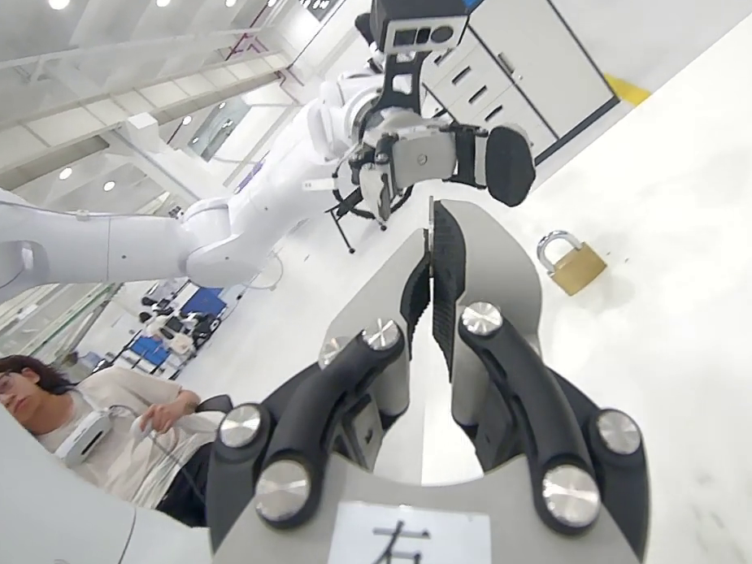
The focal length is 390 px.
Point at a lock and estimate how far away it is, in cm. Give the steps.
Pixel: (571, 266)
Opposite edges: (550, 277), (585, 242)
Size in pixels = sqrt((585 - 550)^2 + (277 - 242)^2) = 49 px
True size: about 4.5 cm
Depth = focal length * true size / size in pixels = 390 * 4.5 / 49 = 35.8 cm
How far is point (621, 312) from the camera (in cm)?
30.6
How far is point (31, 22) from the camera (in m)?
3.05
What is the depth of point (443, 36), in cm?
28.8
